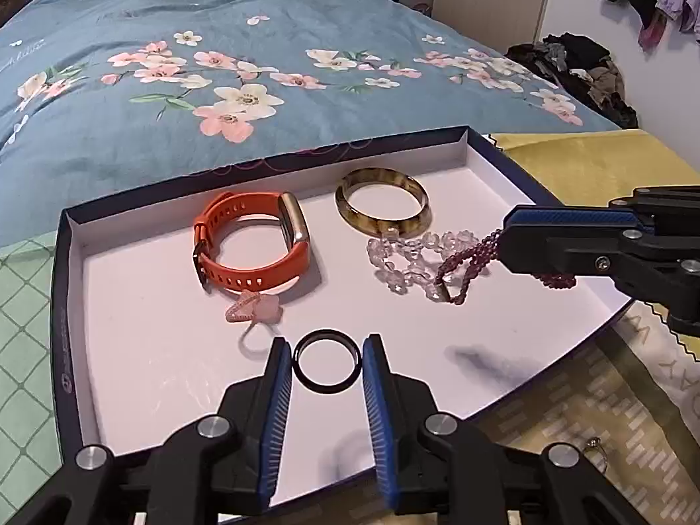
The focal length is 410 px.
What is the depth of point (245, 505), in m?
0.066
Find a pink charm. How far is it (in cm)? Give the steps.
Pixel: (252, 307)
Edge pixels: (230, 306), (281, 307)
Span in pixels = sqrt((281 - 230)**2 + (307 - 306)**2) = 51 px
Real span ~ 2.5 cm
Depth = focal length * real span / span in pixels = 410 * 2.5 / 51 = 20.1 cm
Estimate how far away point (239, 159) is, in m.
0.429
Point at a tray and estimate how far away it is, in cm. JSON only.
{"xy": [145, 351], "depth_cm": 18.0}
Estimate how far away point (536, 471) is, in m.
0.066
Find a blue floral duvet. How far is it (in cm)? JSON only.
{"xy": [344, 53], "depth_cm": 80.0}
